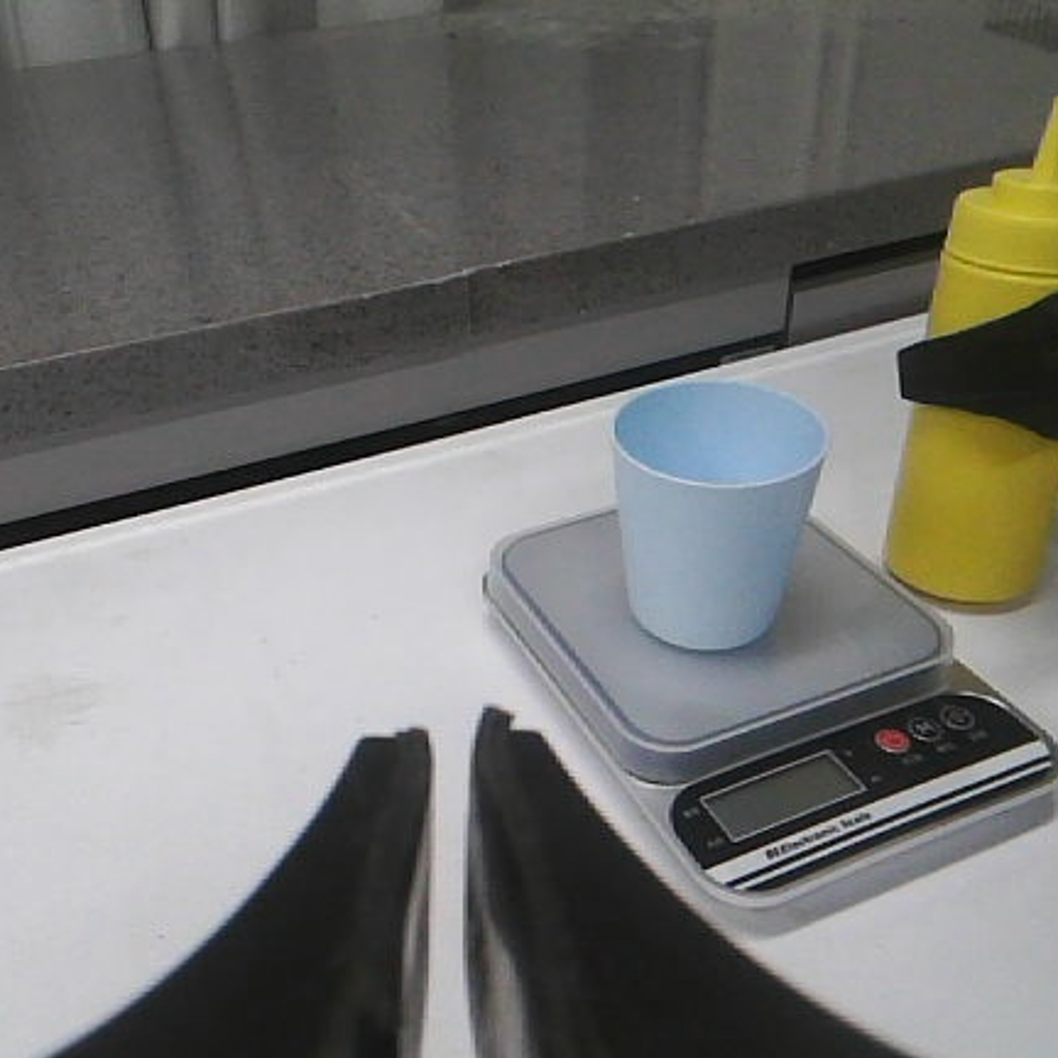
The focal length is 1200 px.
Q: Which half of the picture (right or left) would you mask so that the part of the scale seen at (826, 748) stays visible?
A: left
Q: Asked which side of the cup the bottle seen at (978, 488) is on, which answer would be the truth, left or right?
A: right
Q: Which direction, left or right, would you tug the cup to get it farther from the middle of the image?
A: right
